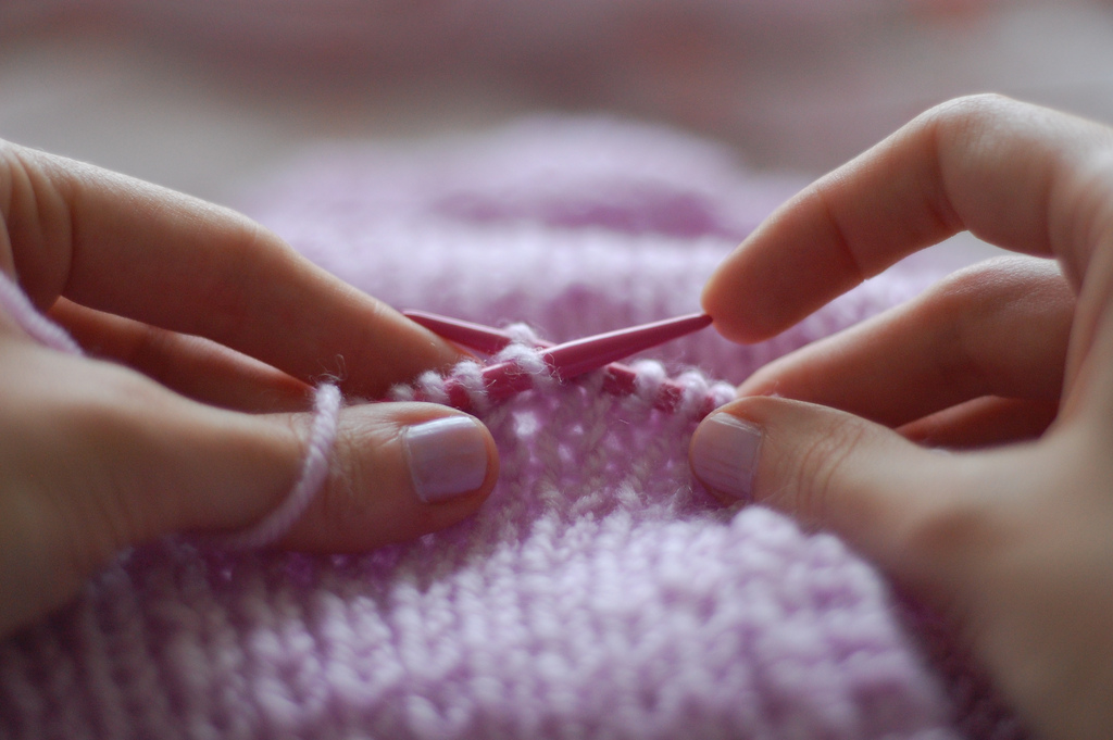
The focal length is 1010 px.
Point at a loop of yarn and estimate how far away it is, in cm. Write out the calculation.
Location: (304, 480)
Opposite edges: (252, 548), (339, 391)
Span in pixels = sqrt((339 - 252)^2 + (548 - 391)^2) = 179 px
Actual span ≈ 3.3 cm
Distance from the camera = focal length * actual span / span in pixels = 1010 * 3.3 / 179 = 18.6 cm
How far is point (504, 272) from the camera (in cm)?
26.8
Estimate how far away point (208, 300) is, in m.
0.215
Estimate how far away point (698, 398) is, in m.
0.225
